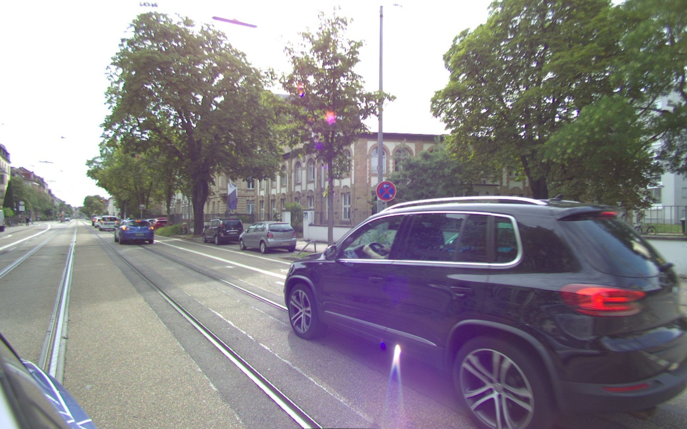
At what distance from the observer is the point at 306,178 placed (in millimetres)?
34396

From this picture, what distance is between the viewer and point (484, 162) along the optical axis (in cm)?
2147

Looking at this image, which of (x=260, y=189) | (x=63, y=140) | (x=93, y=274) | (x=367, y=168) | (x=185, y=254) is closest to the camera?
(x=93, y=274)

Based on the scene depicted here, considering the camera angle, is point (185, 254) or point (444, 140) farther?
point (444, 140)

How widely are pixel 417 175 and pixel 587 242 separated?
66.4 feet

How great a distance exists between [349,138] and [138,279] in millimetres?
7880

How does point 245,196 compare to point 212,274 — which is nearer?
point 212,274

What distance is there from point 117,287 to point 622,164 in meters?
20.4

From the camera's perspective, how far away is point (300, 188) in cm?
3543

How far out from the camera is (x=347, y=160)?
14.3 m

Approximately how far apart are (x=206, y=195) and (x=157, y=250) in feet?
37.2

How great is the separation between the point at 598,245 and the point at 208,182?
27296 mm

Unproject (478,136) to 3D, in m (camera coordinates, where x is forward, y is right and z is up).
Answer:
(24.08, 9.45, 5.07)

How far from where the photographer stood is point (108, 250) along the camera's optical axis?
17730 millimetres

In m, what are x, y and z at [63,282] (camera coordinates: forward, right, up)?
(8.33, -6.42, -1.57)

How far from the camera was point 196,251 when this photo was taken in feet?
57.3

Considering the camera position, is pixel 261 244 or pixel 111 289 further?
pixel 261 244

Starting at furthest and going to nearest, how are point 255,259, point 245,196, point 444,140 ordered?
point 245,196, point 444,140, point 255,259

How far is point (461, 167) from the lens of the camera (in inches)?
835

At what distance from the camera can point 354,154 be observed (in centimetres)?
2845

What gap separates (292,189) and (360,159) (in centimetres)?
1112

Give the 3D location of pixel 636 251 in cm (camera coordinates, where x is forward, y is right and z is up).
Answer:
(203, 169, -21)

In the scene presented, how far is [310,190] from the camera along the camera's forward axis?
1334 inches
